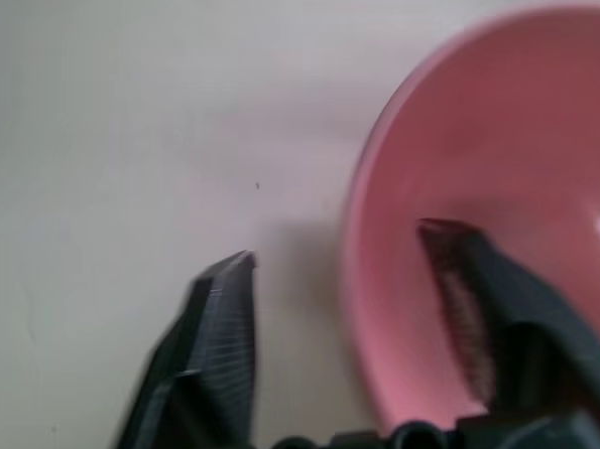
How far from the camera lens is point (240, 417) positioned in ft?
0.252

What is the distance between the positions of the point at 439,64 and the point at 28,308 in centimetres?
12.9

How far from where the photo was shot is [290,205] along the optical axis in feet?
0.408

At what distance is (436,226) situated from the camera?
0.267 ft

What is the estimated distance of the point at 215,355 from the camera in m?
0.071

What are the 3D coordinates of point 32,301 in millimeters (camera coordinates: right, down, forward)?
(-80, 23, 118)

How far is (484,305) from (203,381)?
0.051 meters

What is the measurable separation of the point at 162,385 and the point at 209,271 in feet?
0.097

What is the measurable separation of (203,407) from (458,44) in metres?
0.085

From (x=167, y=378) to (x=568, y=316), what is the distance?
0.067 m

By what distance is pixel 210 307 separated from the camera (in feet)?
0.246

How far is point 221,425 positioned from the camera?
0.234ft

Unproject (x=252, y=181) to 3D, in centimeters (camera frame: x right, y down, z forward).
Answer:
(-1.5, -1.4, 12.6)

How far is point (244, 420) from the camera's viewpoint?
7.8 centimetres

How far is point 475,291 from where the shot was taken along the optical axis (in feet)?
0.242

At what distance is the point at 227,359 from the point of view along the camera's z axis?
75mm

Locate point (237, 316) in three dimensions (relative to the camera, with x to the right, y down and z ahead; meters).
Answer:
(-0.013, 0.019, 0.083)
